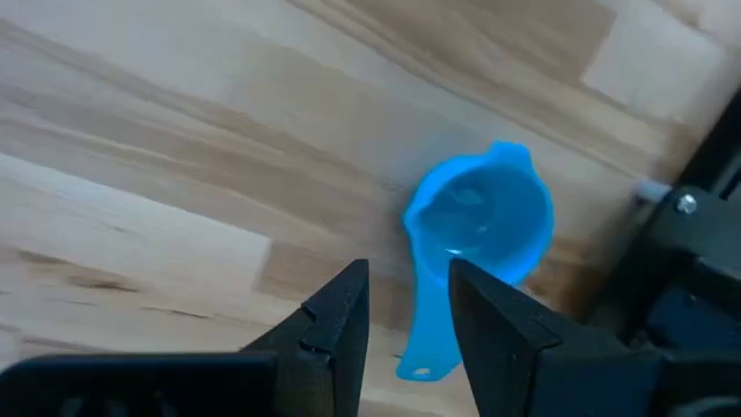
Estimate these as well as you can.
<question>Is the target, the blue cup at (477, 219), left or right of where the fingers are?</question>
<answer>right</answer>
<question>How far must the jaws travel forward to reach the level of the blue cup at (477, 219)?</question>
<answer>approx. 86 millimetres</answer>
